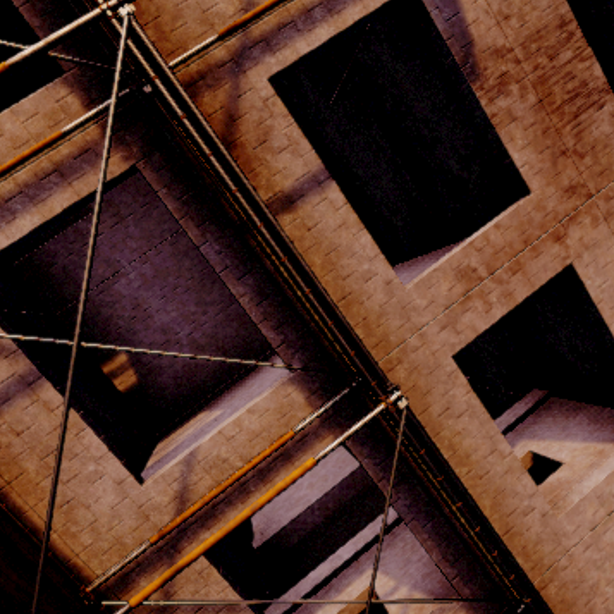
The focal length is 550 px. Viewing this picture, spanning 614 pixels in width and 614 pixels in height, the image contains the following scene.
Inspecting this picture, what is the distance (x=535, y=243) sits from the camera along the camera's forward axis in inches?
290

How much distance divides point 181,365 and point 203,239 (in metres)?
8.26

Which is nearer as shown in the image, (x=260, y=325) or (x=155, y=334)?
(x=260, y=325)

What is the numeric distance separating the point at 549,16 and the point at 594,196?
93.7 inches

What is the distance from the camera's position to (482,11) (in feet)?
24.2

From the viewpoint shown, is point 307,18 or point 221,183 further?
point 307,18

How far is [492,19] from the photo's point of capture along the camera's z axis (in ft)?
24.3

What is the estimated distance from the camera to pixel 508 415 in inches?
460

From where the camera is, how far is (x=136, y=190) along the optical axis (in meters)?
14.5

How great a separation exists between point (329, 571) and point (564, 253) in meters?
7.60

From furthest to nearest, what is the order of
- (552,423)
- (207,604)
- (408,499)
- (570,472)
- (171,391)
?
1. (171,391)
2. (552,423)
3. (570,472)
4. (408,499)
5. (207,604)

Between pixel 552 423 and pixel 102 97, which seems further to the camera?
pixel 552 423

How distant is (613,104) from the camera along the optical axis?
763 cm

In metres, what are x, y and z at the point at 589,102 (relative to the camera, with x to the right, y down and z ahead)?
(3.86, -2.72, 7.57)

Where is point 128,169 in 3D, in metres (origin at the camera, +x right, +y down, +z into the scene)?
(-1.93, -1.44, 6.65)

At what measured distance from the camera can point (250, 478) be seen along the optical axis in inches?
262

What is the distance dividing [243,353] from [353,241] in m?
8.24

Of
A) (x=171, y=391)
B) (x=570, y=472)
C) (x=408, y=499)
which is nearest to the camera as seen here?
(x=408, y=499)

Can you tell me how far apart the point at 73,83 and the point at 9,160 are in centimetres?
110

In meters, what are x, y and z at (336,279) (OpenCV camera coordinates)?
(0.39, -0.29, 6.93)

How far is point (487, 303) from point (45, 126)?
550 cm

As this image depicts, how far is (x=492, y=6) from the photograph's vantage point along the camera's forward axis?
24.3ft

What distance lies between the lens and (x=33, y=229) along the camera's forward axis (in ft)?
21.2
